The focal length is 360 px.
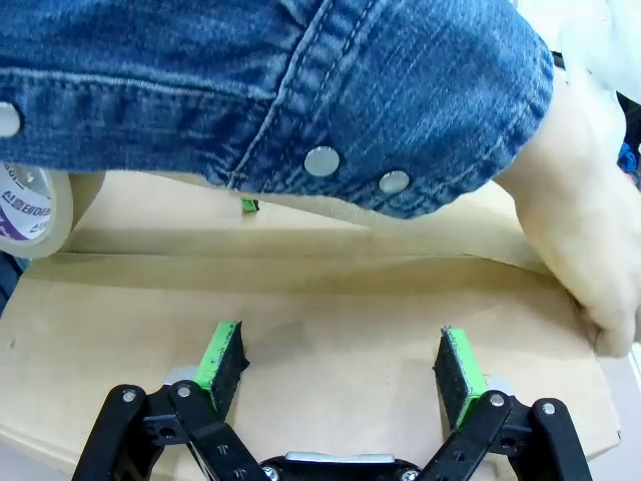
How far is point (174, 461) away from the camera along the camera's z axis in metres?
0.10

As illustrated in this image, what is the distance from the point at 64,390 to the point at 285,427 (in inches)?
3.90

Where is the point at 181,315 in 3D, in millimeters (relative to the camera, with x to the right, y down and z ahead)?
(-64, 32, 157)

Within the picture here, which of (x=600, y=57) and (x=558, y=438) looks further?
(x=600, y=57)

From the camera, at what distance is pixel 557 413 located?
0.08 m

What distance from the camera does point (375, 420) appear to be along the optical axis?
0.396ft

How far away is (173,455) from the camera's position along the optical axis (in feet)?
0.35

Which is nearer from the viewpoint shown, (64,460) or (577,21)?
(64,460)

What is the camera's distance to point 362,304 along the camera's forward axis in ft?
0.53

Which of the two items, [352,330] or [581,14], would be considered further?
[581,14]

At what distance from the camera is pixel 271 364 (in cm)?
13.9

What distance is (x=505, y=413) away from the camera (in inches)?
3.30

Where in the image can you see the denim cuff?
[352, 151]

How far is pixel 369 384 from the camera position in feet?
0.43

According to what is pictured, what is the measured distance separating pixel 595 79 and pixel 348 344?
57.6 centimetres

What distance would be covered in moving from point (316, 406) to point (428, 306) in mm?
69

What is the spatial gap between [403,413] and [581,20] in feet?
2.05

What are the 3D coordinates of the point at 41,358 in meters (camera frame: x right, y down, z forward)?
(-0.136, 0.055, 0.134)
